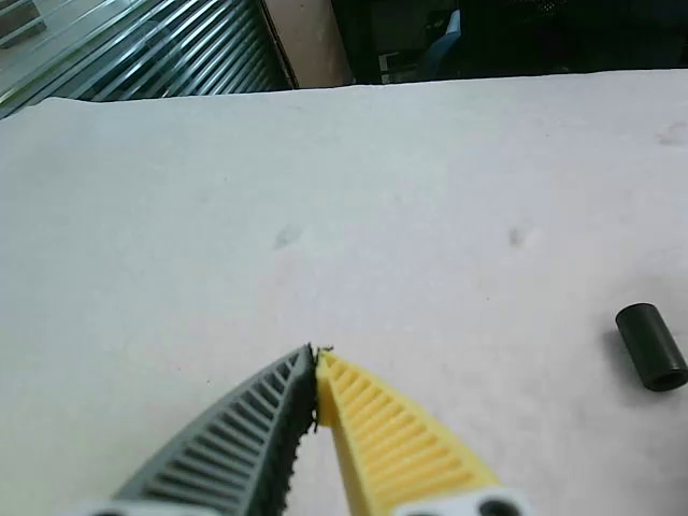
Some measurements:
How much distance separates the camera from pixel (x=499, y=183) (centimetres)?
It's 31.4 cm away.
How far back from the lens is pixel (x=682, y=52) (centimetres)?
Roughly 42.5 cm.
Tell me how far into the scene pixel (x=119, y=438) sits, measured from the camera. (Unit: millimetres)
Pixel (x=119, y=438) sits about 230 mm away.
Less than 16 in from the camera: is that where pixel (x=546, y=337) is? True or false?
True.
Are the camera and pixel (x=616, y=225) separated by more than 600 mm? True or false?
False.
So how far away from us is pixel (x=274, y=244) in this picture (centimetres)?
About 31.0 cm from the camera.
